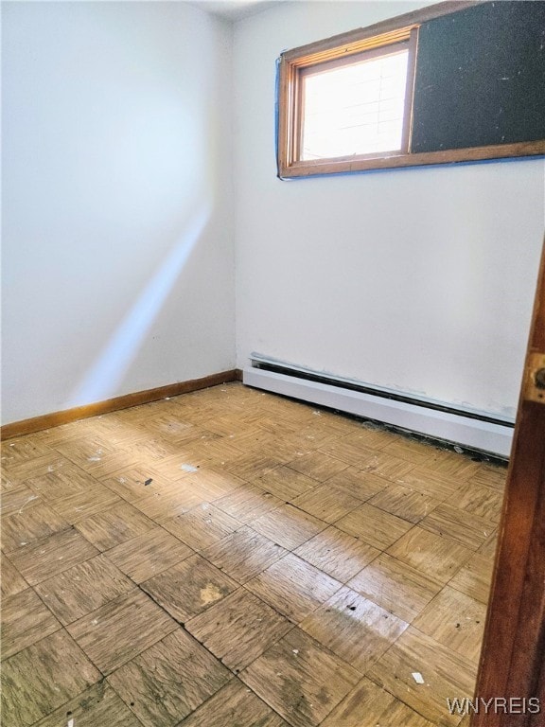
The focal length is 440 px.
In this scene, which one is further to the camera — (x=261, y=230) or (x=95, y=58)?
(x=261, y=230)

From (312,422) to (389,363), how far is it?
1.79 ft

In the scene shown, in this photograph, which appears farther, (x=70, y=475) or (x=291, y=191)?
(x=291, y=191)

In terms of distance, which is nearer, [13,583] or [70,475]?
[13,583]

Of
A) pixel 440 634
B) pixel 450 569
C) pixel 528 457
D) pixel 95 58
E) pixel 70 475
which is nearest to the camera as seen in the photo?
pixel 528 457

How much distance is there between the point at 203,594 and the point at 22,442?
1467 millimetres

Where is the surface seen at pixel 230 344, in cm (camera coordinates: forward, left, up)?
(325, 31, 14)

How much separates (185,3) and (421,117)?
1.60 meters

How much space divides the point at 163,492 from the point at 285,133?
2.17 metres

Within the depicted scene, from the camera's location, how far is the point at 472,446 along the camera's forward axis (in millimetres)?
2143

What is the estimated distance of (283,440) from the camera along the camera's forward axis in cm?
231

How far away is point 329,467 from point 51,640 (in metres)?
1.25

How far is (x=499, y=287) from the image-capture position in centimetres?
202

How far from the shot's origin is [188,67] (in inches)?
105

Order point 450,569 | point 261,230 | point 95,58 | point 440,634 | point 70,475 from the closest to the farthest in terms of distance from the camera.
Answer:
point 440,634 → point 450,569 → point 70,475 → point 95,58 → point 261,230

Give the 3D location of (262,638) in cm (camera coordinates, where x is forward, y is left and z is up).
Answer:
(114, 3, -71)

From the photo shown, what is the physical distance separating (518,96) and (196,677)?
7.67ft

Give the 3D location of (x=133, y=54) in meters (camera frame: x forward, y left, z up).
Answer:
(2.42, 0.76, 1.70)

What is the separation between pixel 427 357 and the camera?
2309 millimetres

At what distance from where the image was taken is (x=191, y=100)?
2719 mm

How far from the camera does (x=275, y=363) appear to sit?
3012 mm

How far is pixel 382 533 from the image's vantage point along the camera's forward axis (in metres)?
1.57

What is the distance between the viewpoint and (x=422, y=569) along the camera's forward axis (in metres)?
1.39
